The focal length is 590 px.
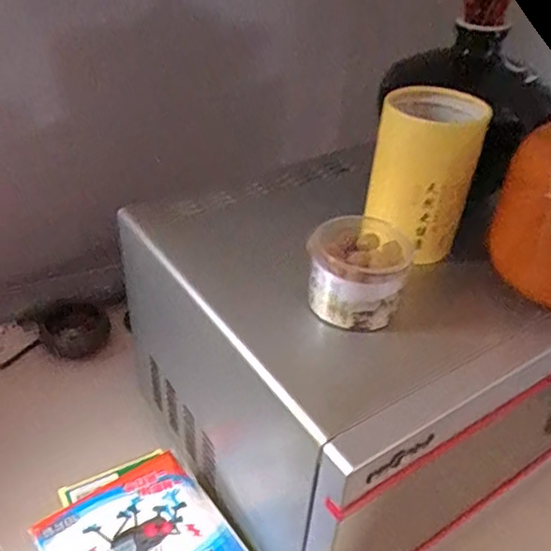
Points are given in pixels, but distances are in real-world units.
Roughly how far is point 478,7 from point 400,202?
20.0 centimetres

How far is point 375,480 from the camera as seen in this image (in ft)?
1.246

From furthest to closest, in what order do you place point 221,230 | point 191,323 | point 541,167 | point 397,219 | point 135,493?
point 191,323 > point 221,230 > point 135,493 > point 397,219 > point 541,167

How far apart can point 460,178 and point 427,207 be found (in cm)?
3.5

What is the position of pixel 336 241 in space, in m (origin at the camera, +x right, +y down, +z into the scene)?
(0.049, -0.027, 0.465)

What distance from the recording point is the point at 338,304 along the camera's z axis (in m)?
0.440

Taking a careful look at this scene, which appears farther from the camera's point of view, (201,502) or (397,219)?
(201,502)

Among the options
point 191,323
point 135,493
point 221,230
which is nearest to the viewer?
point 135,493

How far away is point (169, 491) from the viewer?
0.569 metres

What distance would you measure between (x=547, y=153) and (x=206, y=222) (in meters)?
0.330

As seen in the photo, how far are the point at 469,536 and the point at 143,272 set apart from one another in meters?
0.469

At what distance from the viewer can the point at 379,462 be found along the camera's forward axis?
14.67 inches

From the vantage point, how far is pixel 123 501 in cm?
55.7

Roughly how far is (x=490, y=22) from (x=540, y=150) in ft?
0.545

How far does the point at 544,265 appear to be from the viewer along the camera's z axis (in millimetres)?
456

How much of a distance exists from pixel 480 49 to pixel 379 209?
0.194 m

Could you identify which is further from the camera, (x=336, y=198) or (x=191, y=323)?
(x=191, y=323)

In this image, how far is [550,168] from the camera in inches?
17.59

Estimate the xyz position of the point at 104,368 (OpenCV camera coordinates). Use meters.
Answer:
(-0.239, 0.130, 0.819)

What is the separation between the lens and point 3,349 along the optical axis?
2.669 feet

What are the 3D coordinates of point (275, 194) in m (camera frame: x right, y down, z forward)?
(0.001, -0.088, 0.638)

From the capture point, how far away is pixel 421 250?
518 millimetres

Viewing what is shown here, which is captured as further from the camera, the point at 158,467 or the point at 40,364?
the point at 40,364
